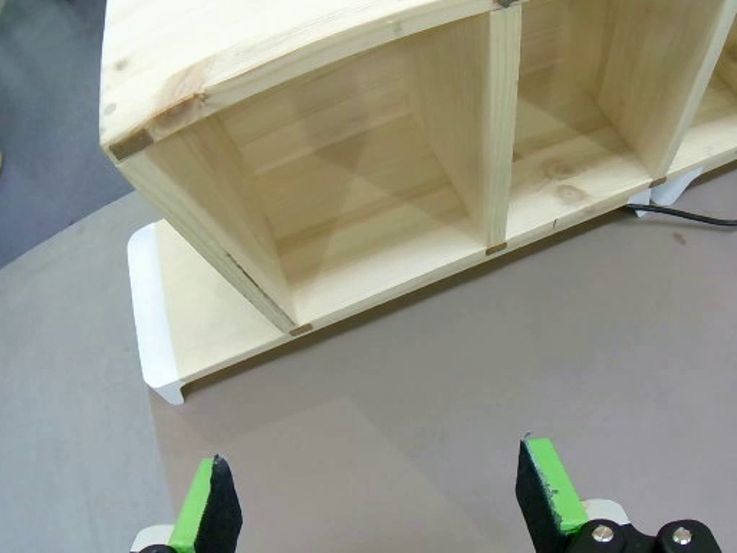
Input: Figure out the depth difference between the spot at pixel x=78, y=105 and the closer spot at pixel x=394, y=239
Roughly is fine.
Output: 1744 mm
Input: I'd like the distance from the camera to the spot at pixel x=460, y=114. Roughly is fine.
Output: 387 mm
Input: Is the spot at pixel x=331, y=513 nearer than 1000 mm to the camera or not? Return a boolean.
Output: true
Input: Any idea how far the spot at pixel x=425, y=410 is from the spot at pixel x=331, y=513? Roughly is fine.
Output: 135 mm
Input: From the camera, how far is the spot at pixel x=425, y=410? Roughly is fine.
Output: 481 mm
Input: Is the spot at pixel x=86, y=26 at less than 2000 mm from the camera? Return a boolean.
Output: false
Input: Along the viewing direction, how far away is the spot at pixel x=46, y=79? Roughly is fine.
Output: 2507 mm
